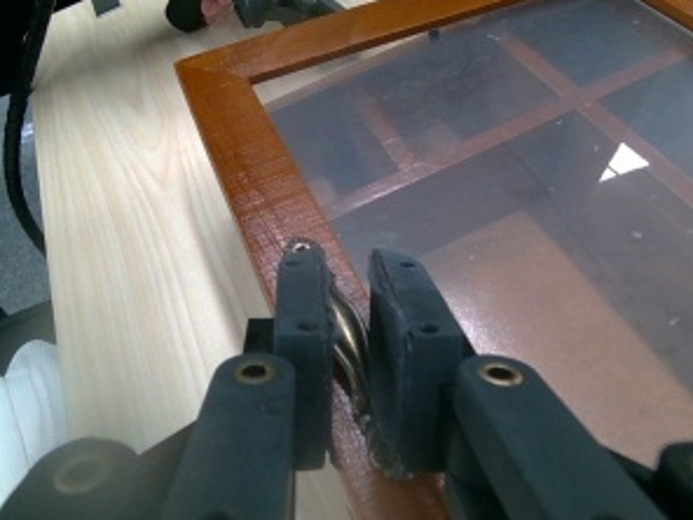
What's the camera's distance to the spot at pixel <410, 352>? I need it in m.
0.079 meters

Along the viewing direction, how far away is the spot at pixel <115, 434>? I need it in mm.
199 millimeters

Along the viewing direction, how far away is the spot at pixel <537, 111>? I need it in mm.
211 millimeters

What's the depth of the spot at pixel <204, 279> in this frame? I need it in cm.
23.3 centimeters

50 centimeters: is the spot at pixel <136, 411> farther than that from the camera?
No

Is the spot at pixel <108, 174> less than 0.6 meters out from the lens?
Yes

